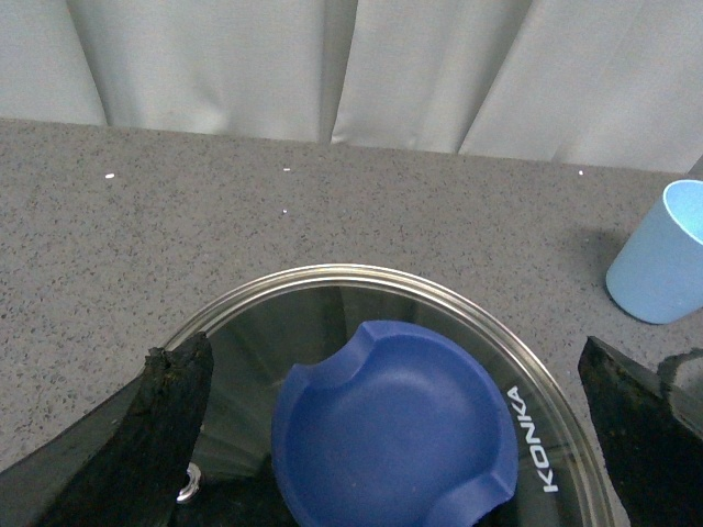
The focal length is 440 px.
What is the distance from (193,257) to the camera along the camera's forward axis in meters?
0.30

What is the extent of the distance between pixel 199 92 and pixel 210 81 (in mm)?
16

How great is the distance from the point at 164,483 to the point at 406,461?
5.3cm

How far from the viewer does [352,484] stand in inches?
3.87

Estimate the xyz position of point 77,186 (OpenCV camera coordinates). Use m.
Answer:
(-0.204, -0.063, 0.324)

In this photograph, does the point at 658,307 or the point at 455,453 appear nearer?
the point at 455,453

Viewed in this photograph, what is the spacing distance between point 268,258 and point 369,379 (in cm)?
20.6

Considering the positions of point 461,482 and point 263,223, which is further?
point 263,223

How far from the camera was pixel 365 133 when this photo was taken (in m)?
0.40

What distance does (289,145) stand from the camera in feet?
1.28

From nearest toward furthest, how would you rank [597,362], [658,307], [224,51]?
[597,362] → [658,307] → [224,51]

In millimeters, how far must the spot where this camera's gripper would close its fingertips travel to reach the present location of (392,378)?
16

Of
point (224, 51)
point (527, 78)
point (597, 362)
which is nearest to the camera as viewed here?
point (597, 362)

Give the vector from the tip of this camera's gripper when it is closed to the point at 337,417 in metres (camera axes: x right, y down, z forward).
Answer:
(-0.014, 0.018, 0.005)

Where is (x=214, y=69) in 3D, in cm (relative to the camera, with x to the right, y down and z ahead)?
(-10.7, -15.8, 34.3)

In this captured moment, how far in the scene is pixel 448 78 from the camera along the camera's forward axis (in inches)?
14.50

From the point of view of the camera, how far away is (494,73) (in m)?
0.37

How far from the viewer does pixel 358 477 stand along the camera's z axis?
10.0cm

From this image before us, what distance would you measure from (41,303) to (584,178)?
458mm

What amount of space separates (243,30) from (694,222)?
1.144 ft

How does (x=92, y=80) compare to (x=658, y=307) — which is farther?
(x=92, y=80)

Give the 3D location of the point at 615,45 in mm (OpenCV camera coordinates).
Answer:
(205, -174, 335)

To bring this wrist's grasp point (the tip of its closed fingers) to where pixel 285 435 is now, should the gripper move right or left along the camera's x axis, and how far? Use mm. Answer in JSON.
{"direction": "left", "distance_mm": 25}

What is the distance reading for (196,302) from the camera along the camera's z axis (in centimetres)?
27.5

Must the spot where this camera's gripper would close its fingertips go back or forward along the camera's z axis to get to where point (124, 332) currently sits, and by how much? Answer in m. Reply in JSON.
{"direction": "forward", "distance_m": 0.153}

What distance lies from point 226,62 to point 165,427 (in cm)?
32.5

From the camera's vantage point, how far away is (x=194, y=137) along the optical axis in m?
0.38
